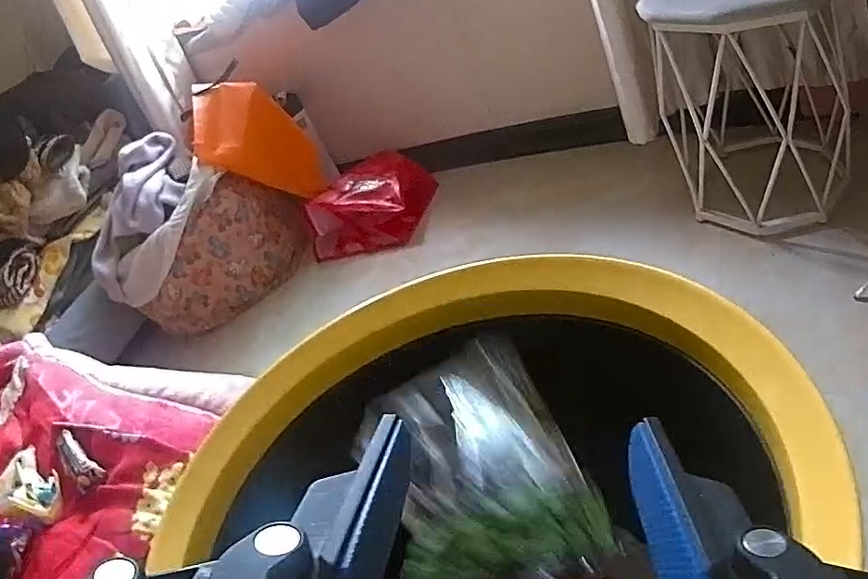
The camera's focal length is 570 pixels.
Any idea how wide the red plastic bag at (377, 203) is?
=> About 0.36m
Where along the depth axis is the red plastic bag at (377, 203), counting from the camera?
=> About 1.38m
